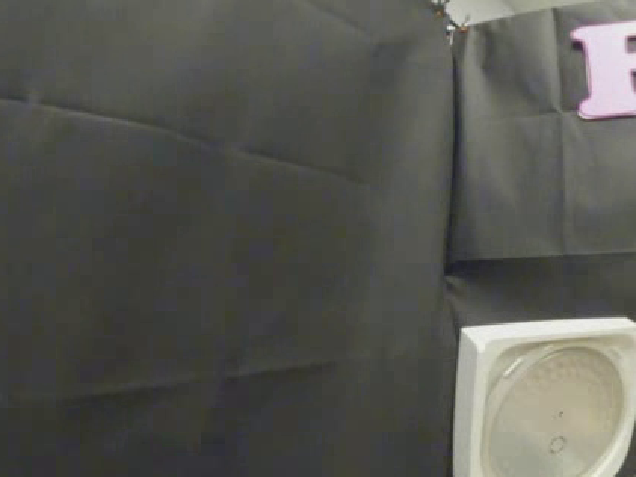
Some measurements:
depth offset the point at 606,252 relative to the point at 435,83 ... -38.3cm
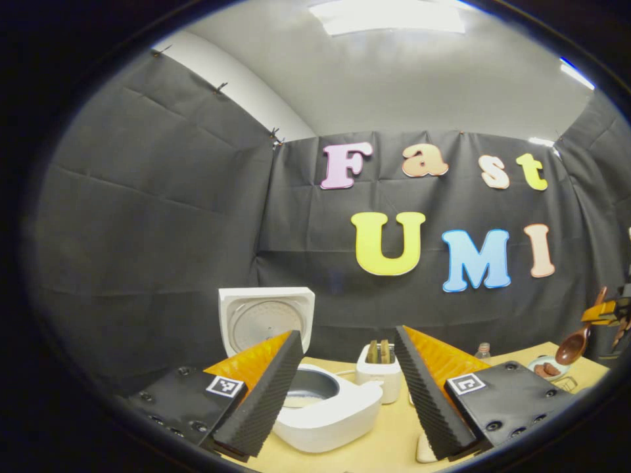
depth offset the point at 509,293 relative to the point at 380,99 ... -139.1cm
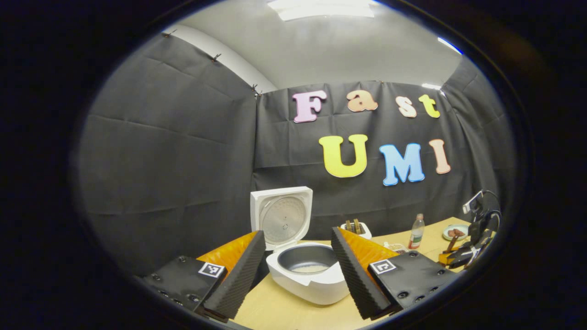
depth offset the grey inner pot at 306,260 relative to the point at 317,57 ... -132.6cm
